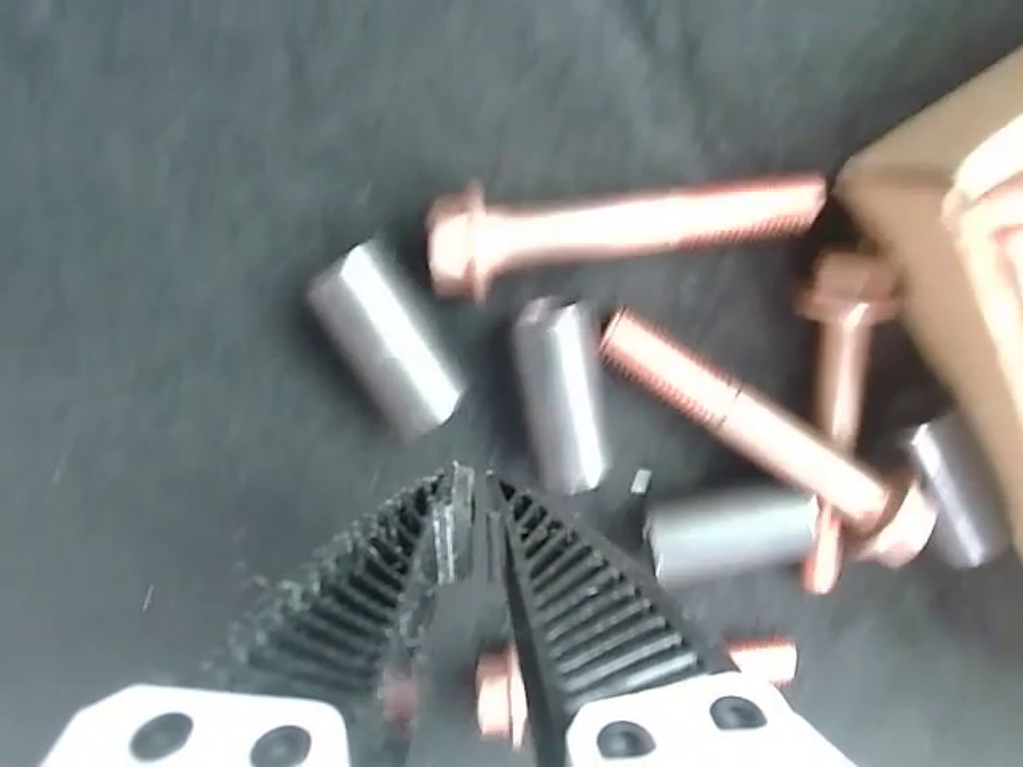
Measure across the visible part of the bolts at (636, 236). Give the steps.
Physical size ≈ 7.7 cm
Endpoints: (427, 244), (802, 230)
Size in pixels = √((802 − 427)² + (244 − 230)²) = 375 px
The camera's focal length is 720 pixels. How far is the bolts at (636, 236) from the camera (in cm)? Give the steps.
Depth = focal length × physical size / size in pixels = 720 × 7.7 / 375 = 14.8 cm
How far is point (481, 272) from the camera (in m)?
0.142
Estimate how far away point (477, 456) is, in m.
0.168
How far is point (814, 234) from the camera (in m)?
0.153
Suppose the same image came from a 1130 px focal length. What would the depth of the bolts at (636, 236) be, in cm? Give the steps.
Depth = focal length × physical size / size in pixels = 1130 × 7.7 / 375 = 23.2 cm
